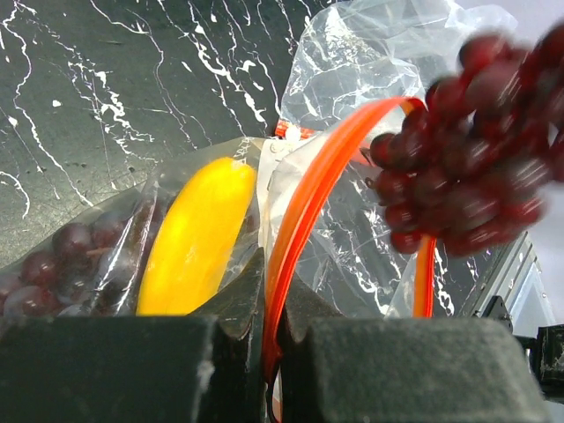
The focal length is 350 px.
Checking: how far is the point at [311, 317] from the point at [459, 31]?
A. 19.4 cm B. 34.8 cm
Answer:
B. 34.8 cm
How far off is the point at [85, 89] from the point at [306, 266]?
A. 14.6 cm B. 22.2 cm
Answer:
B. 22.2 cm
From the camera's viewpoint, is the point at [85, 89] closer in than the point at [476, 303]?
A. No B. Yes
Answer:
B. Yes
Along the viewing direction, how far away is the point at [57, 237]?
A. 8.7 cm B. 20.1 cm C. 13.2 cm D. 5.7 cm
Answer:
B. 20.1 cm
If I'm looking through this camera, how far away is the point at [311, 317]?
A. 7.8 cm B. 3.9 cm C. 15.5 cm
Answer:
A. 7.8 cm
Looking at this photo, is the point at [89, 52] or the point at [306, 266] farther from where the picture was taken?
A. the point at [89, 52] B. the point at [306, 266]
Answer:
B. the point at [306, 266]
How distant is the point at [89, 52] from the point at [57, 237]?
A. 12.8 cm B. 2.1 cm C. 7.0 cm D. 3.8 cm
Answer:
A. 12.8 cm
